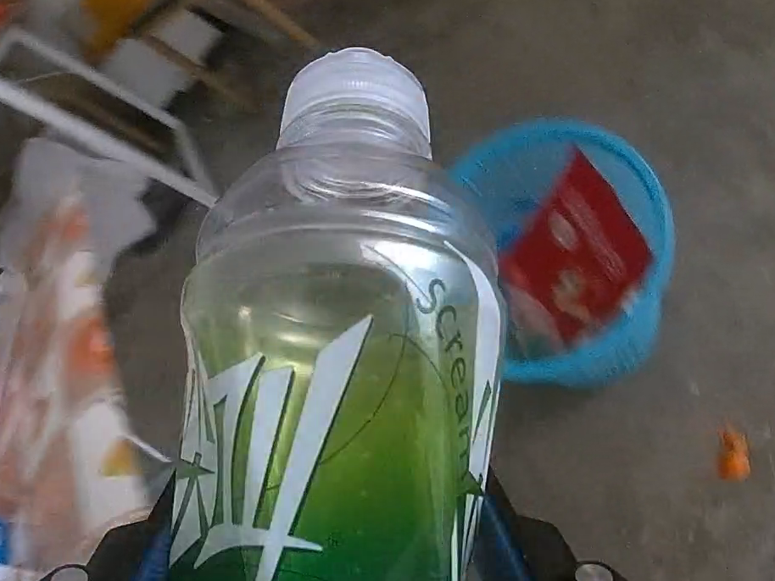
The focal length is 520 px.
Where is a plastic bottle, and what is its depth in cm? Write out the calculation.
Pixel: (340, 296)
Opposite edges: (178, 464), (483, 483)
Size in pixels = sqrt((483 - 178)**2 + (483 - 464)**2) = 306 px
Real size ~ 5.7 cm
Depth = focal length * real size / size in pixels = 520 * 5.7 / 306 = 9.7 cm
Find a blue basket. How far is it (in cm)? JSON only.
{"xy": [510, 170], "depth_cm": 49.2}
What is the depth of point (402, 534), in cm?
8.0
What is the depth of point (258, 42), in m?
1.464
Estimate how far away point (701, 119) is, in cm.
52.5
